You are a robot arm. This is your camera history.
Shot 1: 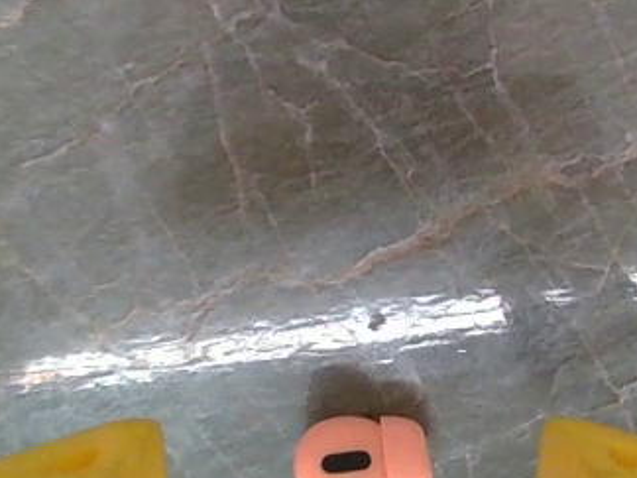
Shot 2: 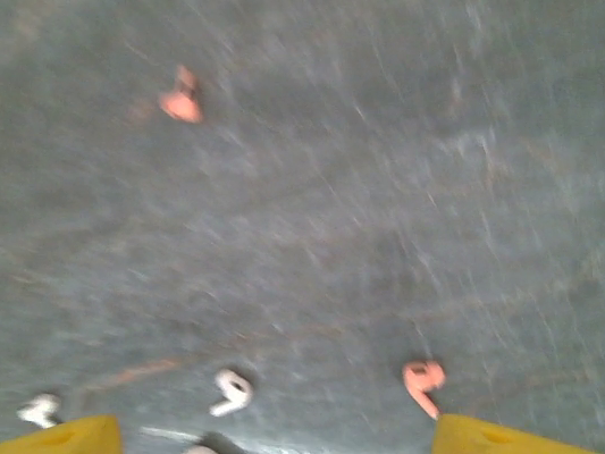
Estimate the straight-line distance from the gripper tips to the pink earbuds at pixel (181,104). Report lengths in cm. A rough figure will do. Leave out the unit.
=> 23
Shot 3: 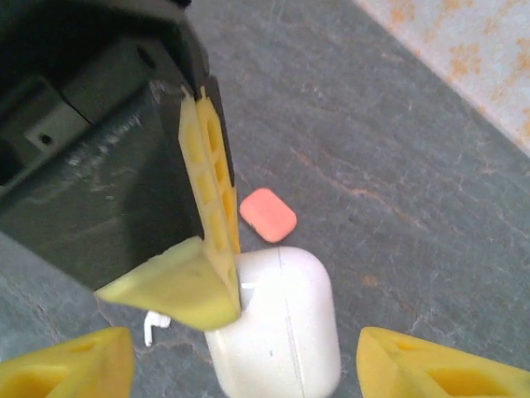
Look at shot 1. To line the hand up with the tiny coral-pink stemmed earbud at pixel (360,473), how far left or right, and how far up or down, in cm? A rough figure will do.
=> right: 0, down: 2
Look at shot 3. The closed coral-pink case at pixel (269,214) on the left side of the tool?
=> No.
